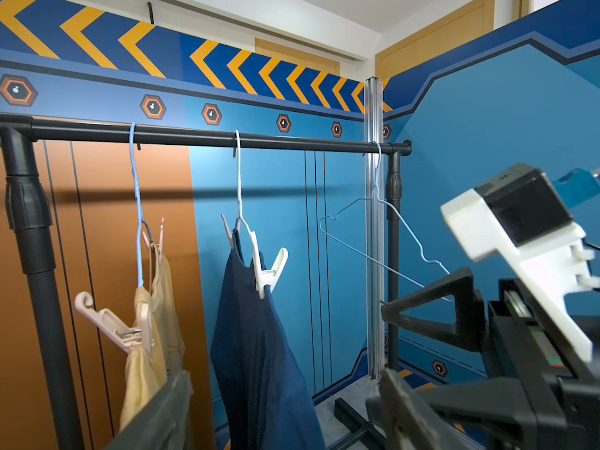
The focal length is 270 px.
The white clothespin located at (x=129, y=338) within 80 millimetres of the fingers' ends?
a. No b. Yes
a
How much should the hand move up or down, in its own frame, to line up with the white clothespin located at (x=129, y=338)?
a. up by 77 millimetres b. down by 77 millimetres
b
